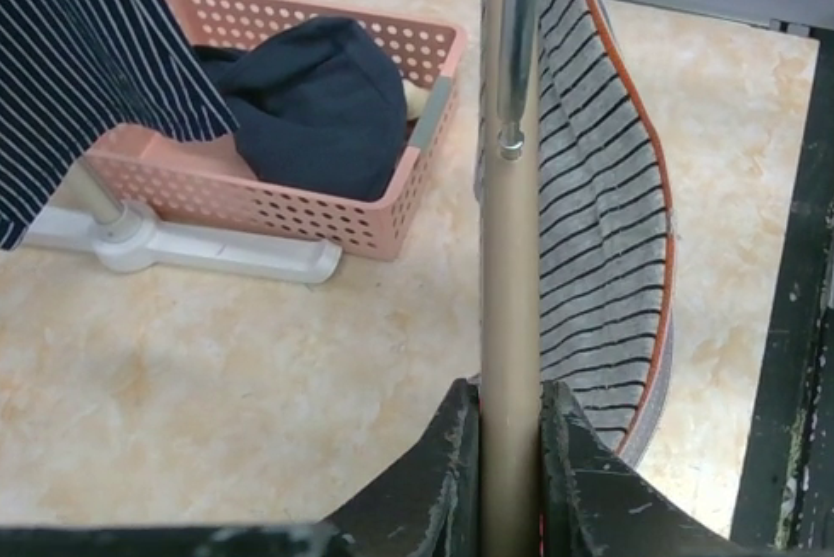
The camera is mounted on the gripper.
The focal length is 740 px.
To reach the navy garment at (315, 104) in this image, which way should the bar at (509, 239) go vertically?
Up.
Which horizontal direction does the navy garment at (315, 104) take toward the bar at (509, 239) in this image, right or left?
Right.
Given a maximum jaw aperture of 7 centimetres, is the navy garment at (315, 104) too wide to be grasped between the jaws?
Yep.
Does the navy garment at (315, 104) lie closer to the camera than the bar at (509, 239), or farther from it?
Farther.
